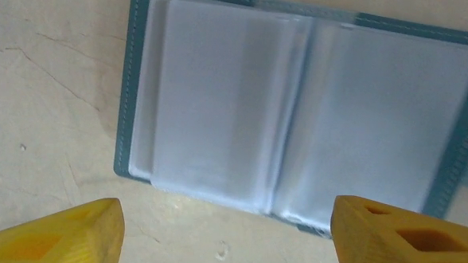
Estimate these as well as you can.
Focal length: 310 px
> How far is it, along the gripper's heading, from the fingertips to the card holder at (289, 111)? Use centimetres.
Looks like 5.4 cm.
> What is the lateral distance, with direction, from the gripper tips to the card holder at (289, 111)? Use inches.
That's 1.1 in to the right.
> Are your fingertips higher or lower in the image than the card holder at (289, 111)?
The fingertips are lower in the image.
